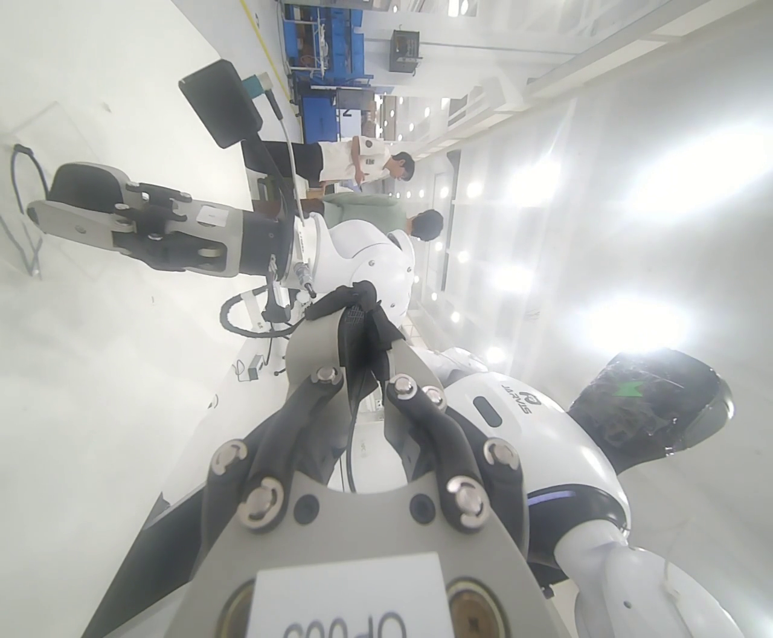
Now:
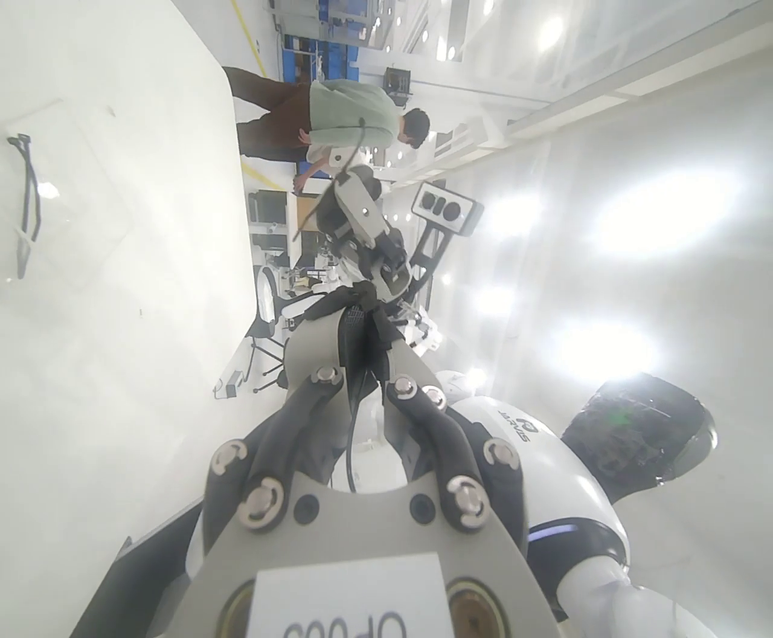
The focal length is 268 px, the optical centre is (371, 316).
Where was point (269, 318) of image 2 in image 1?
[285, 303]
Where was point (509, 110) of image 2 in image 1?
[529, 67]
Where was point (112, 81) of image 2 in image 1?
[104, 75]
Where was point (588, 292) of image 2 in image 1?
[614, 263]
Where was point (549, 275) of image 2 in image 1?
[572, 248]
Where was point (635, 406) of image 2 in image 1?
[646, 378]
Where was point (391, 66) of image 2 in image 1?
[398, 28]
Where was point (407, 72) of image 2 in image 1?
[415, 34]
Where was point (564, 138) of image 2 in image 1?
[591, 94]
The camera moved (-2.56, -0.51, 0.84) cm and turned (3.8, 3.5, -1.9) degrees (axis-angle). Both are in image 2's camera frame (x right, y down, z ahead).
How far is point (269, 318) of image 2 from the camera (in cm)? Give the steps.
In image 1: (285, 303)
Lens distortion: small
With the camera's turn undone = (285, 303) rotated by (-3.8, -3.5, 1.9) degrees = (267, 318)
Disparity in x = 267 - 269 = -2 px, too small to triangulate
Depth by eye ≈ 247.6 cm
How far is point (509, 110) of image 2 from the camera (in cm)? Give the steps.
In image 1: (529, 67)
Lens distortion: small
With the camera's turn undone = (529, 67) rotated by (-3.8, -3.5, 1.9) degrees = (507, 110)
Disparity in x = 507 - 509 = -2 px, too small to triangulate
Depth by eye ≈ 440.6 cm
